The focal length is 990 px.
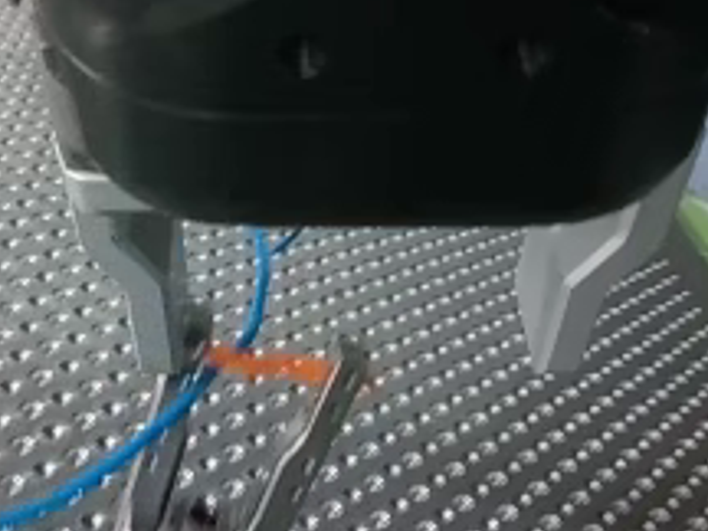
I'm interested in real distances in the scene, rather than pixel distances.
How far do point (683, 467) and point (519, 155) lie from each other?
1.472ft

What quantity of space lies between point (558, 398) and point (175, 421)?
0.369 metres

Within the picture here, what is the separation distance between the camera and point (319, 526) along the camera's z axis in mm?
376

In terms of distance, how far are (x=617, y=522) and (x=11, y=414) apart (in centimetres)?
26.2

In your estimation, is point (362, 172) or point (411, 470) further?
point (411, 470)

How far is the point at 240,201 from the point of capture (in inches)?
3.54

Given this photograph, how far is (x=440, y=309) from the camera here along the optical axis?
54.7 centimetres

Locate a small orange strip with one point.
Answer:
(280, 365)

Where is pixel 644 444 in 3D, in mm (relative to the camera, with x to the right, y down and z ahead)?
(144, 89, 506)

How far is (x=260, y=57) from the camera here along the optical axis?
0.078m

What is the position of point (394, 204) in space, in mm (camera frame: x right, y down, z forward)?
(4, -5, 91)

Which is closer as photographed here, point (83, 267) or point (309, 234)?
point (83, 267)

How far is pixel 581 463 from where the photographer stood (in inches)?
18.54

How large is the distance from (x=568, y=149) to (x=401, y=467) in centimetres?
34.7

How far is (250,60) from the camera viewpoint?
7.8 cm

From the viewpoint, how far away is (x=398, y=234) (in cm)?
60.6

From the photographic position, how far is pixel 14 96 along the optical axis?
588 mm

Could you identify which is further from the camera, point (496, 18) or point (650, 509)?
point (650, 509)
